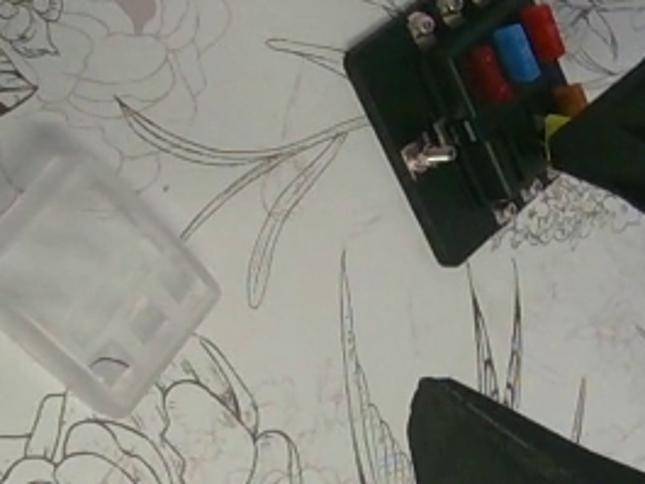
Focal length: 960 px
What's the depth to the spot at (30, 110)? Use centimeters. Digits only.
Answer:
25.7
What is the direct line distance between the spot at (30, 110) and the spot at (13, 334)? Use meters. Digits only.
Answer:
0.063
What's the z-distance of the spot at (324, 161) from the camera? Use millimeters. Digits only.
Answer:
318
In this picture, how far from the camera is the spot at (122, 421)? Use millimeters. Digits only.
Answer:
275
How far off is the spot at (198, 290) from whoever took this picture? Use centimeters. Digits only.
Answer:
27.5
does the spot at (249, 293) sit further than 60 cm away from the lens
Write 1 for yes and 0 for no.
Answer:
0
